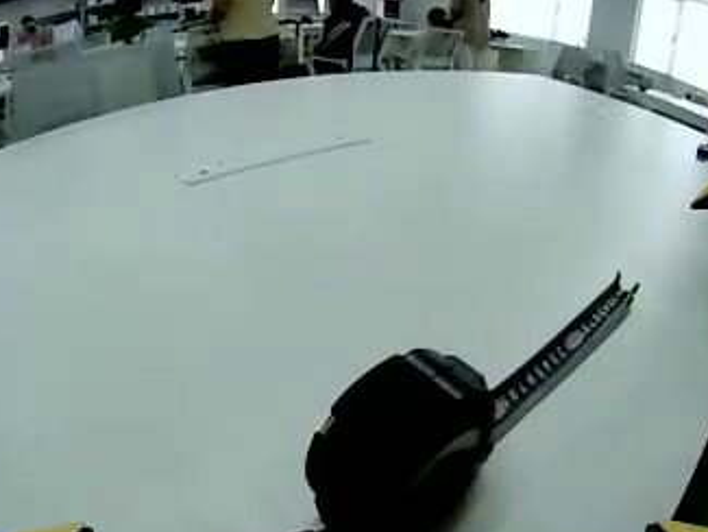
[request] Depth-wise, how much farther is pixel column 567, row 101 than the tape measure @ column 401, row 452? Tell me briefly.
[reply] I'd say 0.933m.
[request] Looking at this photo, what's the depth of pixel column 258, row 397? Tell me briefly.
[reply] It's 0.267m away.
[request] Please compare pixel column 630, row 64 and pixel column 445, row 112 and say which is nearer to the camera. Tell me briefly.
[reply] Pixel column 445, row 112 is closest.
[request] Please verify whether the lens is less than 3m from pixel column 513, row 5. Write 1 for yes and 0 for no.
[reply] 0
